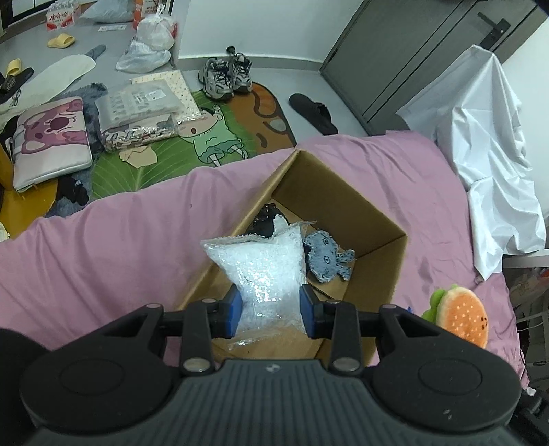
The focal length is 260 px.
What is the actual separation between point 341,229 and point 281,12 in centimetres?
114.1

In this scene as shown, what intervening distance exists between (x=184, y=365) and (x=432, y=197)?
520mm

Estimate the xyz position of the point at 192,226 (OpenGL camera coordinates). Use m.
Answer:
(-0.081, 0.003, -0.253)

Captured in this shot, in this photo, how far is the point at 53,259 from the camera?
181 mm

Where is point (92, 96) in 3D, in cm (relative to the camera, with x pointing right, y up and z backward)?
(-71.1, 52.6, -72.0)

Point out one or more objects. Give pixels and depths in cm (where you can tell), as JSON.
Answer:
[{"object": "pink bedsheet", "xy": [120, 240], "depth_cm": 22.3}, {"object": "open cardboard box", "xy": [346, 202], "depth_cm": 25.1}, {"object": "black slipper", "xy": [312, 112], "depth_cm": 103.7}, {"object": "blue denim plush", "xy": [325, 257], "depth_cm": 27.3}, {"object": "crumpled white sheet", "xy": [491, 143]}, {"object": "cartoon rug", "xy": [206, 133], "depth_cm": 83.9}]

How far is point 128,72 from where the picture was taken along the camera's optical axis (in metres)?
0.823

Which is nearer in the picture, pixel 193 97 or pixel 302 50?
pixel 193 97

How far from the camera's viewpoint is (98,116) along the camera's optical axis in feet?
2.197

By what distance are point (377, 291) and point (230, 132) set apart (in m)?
0.811

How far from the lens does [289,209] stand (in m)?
0.301

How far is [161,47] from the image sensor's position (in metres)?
0.796

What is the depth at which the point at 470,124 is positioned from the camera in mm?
472

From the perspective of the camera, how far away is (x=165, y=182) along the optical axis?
0.277 meters

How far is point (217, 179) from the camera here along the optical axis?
28.6 centimetres

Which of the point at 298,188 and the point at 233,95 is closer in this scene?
the point at 298,188

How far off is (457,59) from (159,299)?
0.862 m

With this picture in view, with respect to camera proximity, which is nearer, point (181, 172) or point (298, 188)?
point (298, 188)
